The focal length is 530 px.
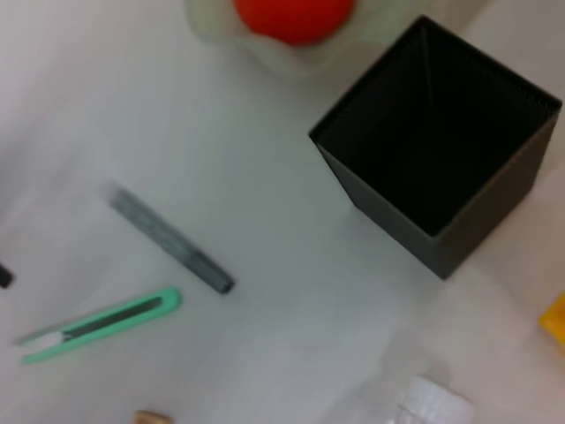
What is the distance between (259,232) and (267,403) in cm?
10.4

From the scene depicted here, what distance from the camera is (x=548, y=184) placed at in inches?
11.92

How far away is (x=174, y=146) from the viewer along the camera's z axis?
15.29 inches

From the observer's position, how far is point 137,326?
353 millimetres

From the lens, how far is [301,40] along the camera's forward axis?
0.354 meters

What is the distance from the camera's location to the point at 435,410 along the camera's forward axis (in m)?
0.260

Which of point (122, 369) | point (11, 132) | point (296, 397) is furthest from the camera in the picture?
point (11, 132)

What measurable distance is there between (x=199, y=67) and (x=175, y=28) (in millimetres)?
45

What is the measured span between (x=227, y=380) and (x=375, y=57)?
0.750ft

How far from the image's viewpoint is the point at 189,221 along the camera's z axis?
36.6 centimetres

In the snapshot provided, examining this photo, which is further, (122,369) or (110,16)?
(110,16)

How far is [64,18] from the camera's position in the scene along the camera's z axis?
1.525 feet

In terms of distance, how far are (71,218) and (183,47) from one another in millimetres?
154

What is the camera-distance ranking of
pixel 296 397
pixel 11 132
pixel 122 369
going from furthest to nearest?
pixel 11 132, pixel 122 369, pixel 296 397

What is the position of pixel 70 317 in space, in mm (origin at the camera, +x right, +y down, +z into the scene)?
(-150, 72, 370)

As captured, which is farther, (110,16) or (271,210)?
(110,16)

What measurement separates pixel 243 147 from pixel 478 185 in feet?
0.511

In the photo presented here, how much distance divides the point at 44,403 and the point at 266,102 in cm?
25.1

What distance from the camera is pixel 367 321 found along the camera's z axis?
310 millimetres

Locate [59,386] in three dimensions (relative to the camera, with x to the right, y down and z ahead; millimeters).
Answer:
(-151, 114, 357)

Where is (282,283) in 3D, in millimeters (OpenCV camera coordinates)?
(-3, 43, 332)

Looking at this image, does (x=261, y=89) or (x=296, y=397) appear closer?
(x=296, y=397)

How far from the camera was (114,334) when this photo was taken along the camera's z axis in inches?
14.02
